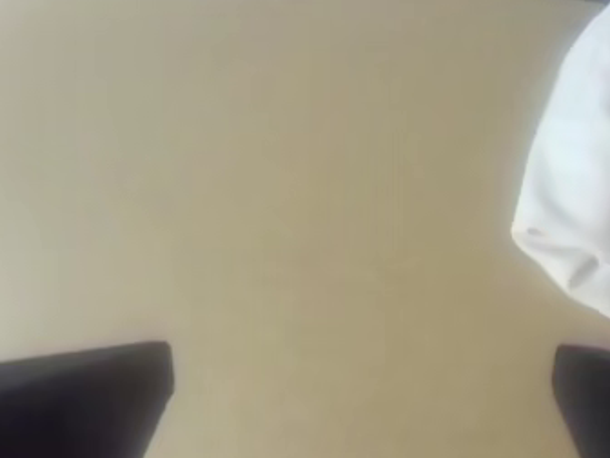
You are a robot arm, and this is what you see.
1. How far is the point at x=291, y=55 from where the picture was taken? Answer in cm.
That's 53.3 centimetres.
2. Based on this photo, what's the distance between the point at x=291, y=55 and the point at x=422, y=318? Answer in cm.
Roughly 26.7 centimetres.
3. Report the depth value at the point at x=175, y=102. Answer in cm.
That's 53.7 centimetres.
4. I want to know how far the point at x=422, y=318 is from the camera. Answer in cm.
I'd say 39.3 centimetres.
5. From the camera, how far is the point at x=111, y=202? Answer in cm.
I'd say 49.9 centimetres.
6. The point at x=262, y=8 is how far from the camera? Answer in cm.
I'd say 57.5 centimetres.
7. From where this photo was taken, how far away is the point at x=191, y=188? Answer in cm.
Somewhere near 48.6 centimetres.
